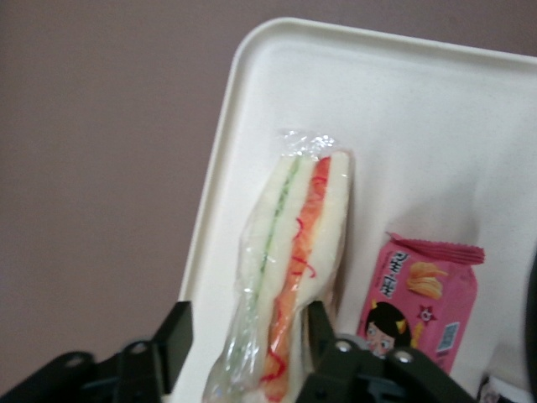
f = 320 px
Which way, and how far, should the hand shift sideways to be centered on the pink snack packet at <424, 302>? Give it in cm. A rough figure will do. 9 cm right to line up with the pink snack packet at <424, 302>.
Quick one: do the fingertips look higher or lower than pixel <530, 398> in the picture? In the picture, the fingertips appear higher than pixel <530, 398>.
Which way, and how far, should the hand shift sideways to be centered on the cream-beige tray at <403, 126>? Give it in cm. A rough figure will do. 9 cm right to line up with the cream-beige tray at <403, 126>.
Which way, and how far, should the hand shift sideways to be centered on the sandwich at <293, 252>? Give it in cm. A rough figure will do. 2 cm right to line up with the sandwich at <293, 252>.
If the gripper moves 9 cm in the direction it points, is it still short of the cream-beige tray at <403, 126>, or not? No.
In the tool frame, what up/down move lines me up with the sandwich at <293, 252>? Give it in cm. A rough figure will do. The TCP, moving up or down in the gripper's own frame to center on the sandwich at <293, 252>, needs to go 3 cm up.
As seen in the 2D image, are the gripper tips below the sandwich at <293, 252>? Yes.
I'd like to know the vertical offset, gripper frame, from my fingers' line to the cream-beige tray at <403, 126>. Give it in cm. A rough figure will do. 9 cm up.
